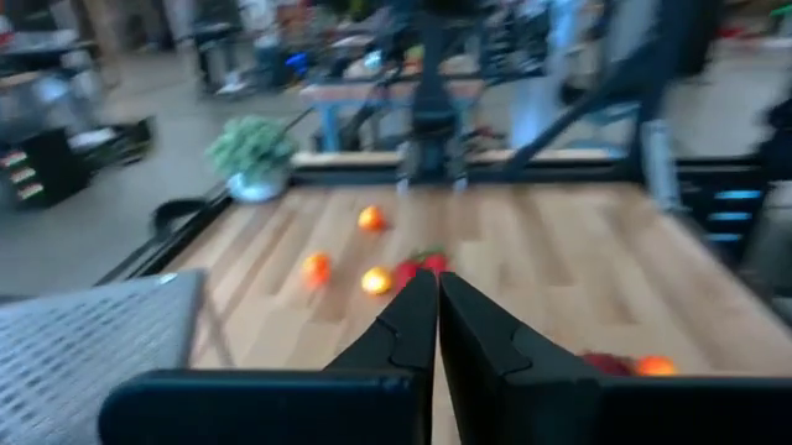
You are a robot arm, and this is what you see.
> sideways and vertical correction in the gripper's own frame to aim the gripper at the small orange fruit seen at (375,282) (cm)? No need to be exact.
4 centimeters left / 17 centimeters down
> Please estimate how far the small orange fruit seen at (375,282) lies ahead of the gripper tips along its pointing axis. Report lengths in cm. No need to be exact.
32 centimeters
